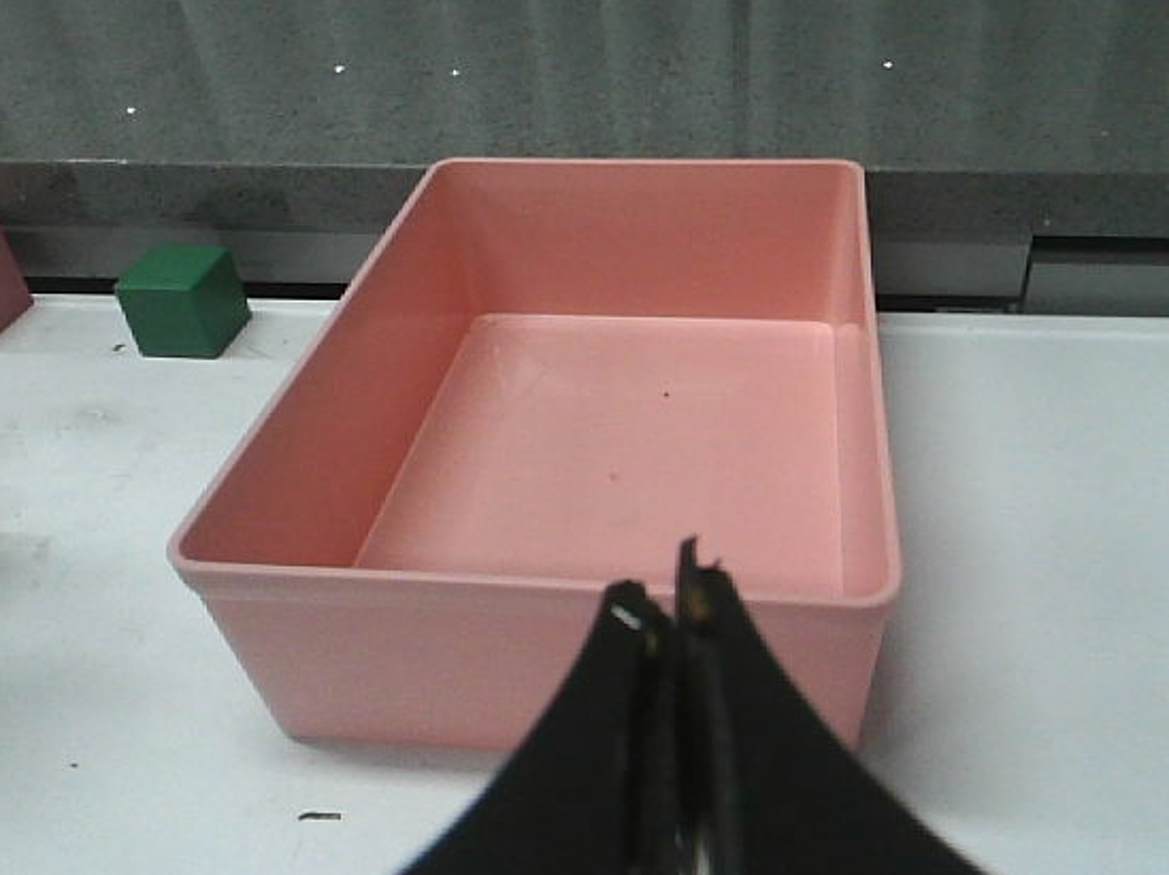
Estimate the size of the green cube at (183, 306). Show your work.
True size ≈ 7.2 cm
Opposite edges: (163, 245), (200, 356)
Apparent size = sqrt((200 - 163)^2 + (356 - 245)^2) = 117 px
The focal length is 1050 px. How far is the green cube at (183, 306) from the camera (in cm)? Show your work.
Depth = focal length * true size / apparent size = 1050 * 7.2 / 117 = 64.6 cm
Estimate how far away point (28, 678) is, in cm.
44.9
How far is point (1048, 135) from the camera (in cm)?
61.7
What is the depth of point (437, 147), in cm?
63.4
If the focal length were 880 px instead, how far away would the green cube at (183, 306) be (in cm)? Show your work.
Depth = focal length * true size / apparent size = 880 * 7.2 / 117 = 54.2 cm
